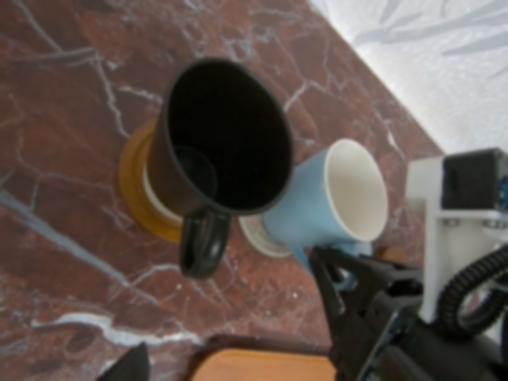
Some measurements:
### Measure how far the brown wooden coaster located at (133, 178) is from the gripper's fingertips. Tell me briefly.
About 17 cm straight-line.

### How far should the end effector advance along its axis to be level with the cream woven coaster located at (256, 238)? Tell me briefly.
17 cm along the approach axis.

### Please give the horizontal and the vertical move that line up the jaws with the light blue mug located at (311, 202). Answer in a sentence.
The offset is 4 cm to the right and 0 cm up.

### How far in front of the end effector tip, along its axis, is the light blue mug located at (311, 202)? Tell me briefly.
Close to 13 cm.

